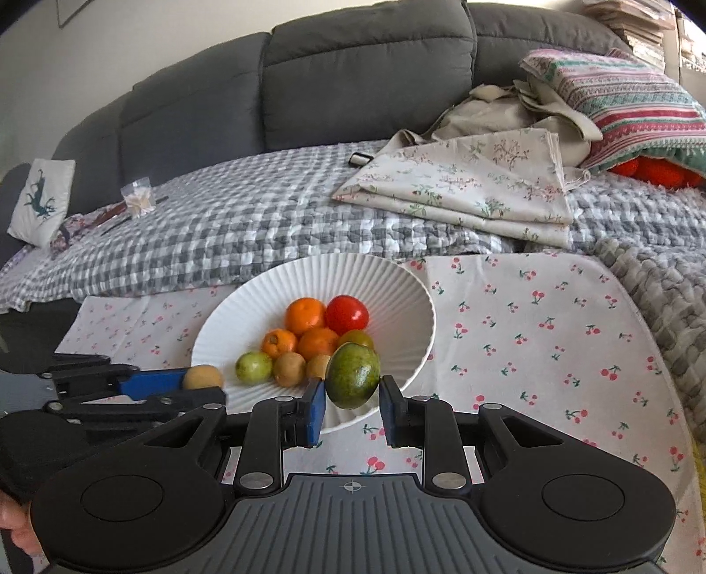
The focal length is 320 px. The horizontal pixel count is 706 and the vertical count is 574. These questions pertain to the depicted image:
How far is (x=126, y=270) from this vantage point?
452 millimetres

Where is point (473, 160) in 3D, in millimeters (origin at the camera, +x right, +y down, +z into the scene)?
(188, -227, 457)

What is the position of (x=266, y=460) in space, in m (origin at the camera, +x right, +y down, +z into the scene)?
(-0.019, 0.034, 0.064)

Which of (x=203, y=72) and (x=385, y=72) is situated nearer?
(x=385, y=72)

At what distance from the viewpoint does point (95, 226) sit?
0.758m

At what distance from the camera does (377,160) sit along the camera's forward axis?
1.652 ft

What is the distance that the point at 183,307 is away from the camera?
40.5 cm

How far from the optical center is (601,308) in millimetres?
243

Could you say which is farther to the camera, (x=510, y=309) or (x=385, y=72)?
(x=385, y=72)

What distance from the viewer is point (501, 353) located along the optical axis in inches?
10.26

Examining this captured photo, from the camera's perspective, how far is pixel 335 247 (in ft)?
1.275

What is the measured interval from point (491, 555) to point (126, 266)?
23.14 inches

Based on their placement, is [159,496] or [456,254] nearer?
[159,496]

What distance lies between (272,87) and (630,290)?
94.0 centimetres

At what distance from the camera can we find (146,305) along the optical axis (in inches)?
17.03

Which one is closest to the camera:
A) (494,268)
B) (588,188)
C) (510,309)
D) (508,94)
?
(510,309)

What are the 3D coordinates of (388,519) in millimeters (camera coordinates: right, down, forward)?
(6, 36, 48)

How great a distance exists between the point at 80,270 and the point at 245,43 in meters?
0.826

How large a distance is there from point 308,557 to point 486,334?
0.897 feet

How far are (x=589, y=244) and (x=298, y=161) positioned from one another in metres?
0.603

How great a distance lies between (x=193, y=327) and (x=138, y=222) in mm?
366

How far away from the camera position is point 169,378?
7.40 inches

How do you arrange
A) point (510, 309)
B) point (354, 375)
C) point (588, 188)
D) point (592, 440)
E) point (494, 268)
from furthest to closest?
point (588, 188)
point (494, 268)
point (510, 309)
point (592, 440)
point (354, 375)
